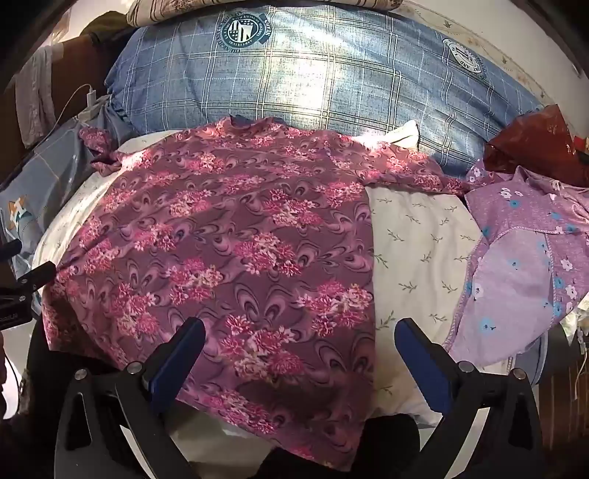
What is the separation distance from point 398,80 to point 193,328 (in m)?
0.588

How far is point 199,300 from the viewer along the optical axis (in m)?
0.202

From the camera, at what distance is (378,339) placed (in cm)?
19.4

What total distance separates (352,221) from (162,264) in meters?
0.228

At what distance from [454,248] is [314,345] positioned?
0.237 m

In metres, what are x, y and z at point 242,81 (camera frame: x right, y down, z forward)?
(-0.138, -0.421, 0.431)

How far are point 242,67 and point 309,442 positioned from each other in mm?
693

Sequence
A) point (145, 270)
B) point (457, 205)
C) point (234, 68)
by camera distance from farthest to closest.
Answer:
1. point (234, 68)
2. point (457, 205)
3. point (145, 270)

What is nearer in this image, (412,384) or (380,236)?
(412,384)

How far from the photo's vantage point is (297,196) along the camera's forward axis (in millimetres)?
297

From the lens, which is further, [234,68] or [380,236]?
[234,68]

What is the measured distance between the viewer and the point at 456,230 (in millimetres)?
286

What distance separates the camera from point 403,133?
419 millimetres

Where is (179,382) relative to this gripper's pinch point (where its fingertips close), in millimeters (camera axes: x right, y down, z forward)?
(-50, 17, -57)

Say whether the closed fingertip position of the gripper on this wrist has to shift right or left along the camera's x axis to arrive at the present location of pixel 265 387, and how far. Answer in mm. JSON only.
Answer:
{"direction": "left", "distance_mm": 29}

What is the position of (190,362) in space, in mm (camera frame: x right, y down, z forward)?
(-48, 49, 84)

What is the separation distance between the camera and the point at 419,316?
0.676 ft

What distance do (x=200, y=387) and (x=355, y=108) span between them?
57.7 cm

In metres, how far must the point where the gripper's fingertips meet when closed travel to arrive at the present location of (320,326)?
0.072

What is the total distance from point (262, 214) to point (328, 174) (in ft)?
0.467

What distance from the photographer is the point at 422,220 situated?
296 millimetres

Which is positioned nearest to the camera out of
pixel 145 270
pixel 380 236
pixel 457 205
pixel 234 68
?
pixel 145 270

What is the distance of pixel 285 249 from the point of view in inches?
9.53

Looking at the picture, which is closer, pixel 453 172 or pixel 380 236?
pixel 380 236

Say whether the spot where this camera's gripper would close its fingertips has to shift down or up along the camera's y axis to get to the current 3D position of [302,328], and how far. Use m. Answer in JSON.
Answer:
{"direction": "down", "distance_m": 0.031}

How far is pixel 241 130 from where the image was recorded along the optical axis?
41.9cm

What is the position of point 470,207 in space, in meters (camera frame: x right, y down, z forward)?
(0.315, -0.082, 0.322)
